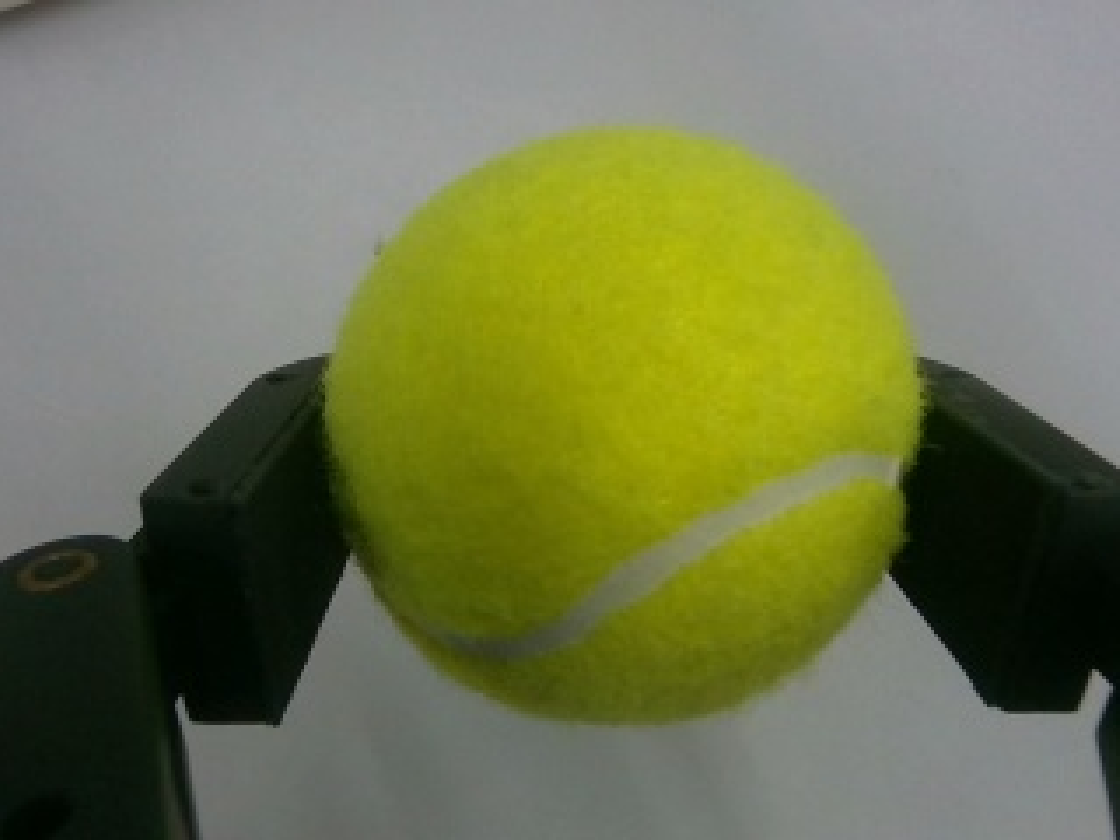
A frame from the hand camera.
Does the yellow-green tennis ball measure less than 0.033 m from side to side? (Y/N)
N
Depth of the yellow-green tennis ball from the viewer? Roughly is fine.
0.07 m
